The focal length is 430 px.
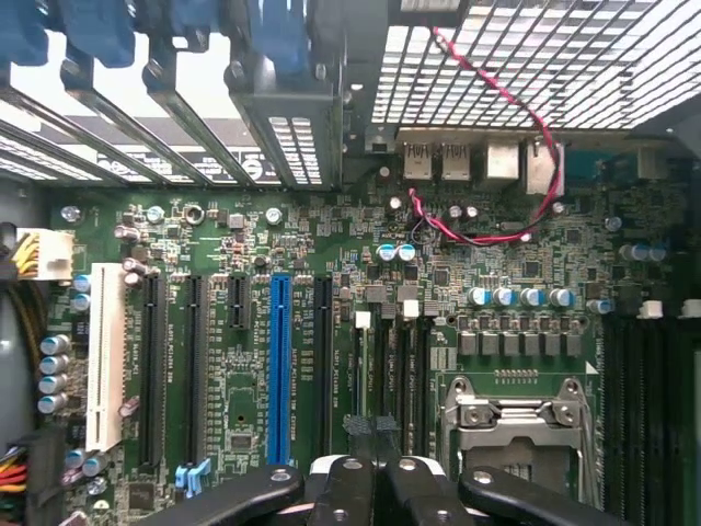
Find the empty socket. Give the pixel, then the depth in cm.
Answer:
(514, 423), 20.6 cm

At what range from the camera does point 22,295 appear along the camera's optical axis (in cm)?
19.8

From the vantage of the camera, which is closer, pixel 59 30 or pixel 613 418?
pixel 59 30

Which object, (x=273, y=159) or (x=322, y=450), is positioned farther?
(x=322, y=450)

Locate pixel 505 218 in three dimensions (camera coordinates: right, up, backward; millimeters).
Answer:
(79, 25, -218)

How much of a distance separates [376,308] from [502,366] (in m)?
0.070

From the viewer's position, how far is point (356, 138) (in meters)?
0.193

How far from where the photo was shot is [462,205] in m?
0.216

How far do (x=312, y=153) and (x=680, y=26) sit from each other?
0.110m

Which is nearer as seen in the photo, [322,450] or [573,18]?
[573,18]

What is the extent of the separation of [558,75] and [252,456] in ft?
0.674

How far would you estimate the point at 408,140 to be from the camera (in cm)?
19.4

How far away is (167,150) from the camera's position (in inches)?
6.20

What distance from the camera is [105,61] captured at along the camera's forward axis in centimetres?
10.2

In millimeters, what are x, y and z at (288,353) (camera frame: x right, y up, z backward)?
(-29, -41, -206)

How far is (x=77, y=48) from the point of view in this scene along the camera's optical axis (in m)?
0.104

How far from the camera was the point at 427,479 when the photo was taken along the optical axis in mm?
94

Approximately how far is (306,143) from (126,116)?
5.4 cm
